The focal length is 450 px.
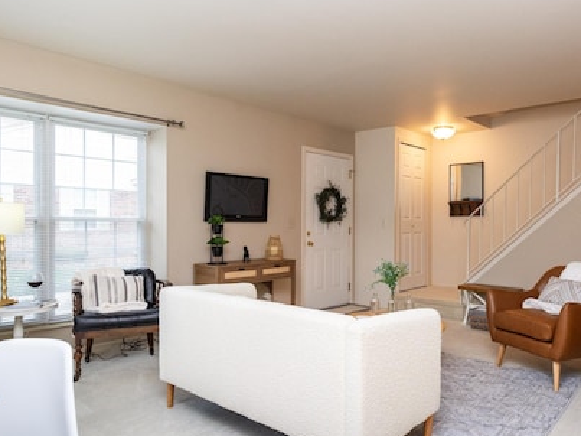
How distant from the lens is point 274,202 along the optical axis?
5.40 meters

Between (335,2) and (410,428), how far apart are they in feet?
7.90

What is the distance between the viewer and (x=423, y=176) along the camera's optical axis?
6596 millimetres

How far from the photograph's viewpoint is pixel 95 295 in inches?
142

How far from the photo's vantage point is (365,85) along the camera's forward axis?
4.36 meters

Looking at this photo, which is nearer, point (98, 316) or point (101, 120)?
point (98, 316)

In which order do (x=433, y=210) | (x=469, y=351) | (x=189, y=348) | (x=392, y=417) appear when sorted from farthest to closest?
(x=433, y=210) > (x=469, y=351) > (x=189, y=348) > (x=392, y=417)

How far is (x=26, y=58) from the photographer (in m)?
3.55

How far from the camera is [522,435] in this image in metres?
2.38

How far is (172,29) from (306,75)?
1.31 meters

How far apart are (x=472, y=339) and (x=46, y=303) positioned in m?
3.72

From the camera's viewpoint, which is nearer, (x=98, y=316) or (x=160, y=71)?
(x=98, y=316)

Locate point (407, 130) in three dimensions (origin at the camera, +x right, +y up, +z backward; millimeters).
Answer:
(1610, 1195, -6239)

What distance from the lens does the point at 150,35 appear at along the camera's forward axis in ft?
10.9

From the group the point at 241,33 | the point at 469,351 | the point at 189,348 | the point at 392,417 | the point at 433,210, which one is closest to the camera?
the point at 392,417

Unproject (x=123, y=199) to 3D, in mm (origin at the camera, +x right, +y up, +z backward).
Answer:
(-1598, 168, -4420)

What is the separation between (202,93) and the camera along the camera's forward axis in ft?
15.4

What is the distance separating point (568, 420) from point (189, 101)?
13.3 feet

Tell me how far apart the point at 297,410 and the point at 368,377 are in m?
0.41

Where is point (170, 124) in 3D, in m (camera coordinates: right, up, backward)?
(-1.14, 0.88, -4.40)

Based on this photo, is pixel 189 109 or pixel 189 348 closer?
pixel 189 348

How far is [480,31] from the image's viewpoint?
314 centimetres

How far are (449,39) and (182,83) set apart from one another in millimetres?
2454
